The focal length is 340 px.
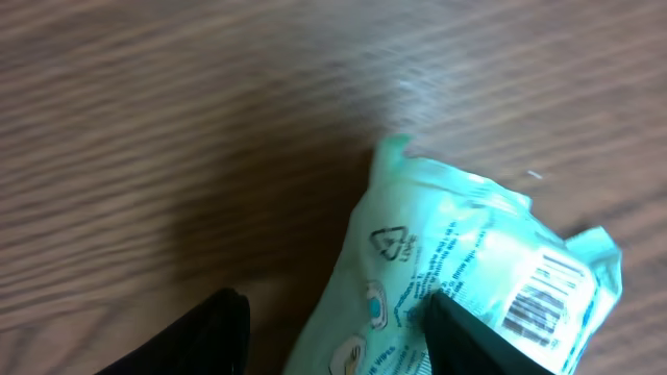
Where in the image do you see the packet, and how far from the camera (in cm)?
(458, 259), 8.7 cm

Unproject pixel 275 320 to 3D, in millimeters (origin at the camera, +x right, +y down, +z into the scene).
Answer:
(-20, 45, 117)

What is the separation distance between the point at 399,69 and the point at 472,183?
0.135 feet

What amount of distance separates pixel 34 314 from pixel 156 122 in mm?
84

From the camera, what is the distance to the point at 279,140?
10.9cm

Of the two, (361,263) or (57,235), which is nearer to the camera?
(361,263)

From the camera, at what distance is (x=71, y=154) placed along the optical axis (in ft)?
0.369

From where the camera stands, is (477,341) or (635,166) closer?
(477,341)

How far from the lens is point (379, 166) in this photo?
0.323 feet

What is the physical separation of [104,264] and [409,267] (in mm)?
104

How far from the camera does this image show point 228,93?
108 mm

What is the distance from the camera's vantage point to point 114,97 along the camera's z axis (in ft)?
0.359

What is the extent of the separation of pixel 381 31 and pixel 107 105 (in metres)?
0.091

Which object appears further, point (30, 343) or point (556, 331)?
point (30, 343)

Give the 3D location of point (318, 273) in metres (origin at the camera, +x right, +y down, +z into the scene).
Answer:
(-0.006, 0.028, 0.114)

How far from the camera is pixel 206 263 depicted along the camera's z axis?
0.377ft

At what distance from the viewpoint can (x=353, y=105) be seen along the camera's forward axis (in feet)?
0.349

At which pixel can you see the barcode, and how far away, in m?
(532,306), 0.088 m

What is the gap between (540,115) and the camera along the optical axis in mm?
104
